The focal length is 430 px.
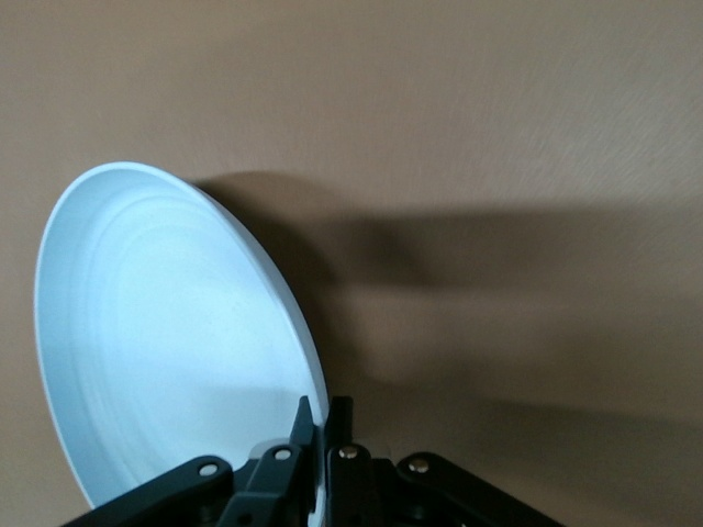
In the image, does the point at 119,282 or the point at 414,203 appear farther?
the point at 119,282

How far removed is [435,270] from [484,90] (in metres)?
0.067

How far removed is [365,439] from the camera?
0.612 ft

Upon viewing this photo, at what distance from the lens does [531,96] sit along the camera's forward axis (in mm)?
142

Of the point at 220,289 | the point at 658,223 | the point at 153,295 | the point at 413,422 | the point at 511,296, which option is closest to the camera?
the point at 658,223

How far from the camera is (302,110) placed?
17.7cm

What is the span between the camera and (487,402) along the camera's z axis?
163 mm

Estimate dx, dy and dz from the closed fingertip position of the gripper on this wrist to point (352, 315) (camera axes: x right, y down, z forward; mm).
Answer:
(10, -38, 17)

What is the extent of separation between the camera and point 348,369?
18.5cm

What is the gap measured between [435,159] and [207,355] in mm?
143

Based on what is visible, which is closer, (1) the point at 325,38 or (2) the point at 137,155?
(1) the point at 325,38

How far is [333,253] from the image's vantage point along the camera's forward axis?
0.592 feet

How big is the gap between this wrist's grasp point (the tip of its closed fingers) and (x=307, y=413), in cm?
2.2

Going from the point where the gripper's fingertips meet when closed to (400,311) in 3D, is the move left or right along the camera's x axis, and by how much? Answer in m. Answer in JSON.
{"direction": "right", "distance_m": 0.029}

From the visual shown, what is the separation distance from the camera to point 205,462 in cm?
11.0

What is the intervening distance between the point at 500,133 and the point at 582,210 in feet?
0.125

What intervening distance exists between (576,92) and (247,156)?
132mm

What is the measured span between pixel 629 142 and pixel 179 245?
0.604ft

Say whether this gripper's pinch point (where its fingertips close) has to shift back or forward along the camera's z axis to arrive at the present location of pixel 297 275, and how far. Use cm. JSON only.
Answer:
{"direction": "forward", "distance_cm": 2.5}

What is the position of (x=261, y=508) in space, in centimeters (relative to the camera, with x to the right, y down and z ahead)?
(-1.9, 5.1, 8.8)

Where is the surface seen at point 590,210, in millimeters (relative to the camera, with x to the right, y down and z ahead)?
(78, -18, 139)

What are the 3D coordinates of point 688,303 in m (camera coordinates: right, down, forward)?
(0.105, 0.012, 0.132)

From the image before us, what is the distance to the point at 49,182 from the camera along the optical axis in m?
0.253

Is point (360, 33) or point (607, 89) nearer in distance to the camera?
point (607, 89)

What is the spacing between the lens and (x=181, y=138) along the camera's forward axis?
0.206 m

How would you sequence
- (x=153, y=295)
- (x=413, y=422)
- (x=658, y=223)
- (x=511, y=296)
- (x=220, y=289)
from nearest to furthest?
1. (x=658, y=223)
2. (x=511, y=296)
3. (x=413, y=422)
4. (x=220, y=289)
5. (x=153, y=295)

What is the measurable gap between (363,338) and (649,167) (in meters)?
0.118
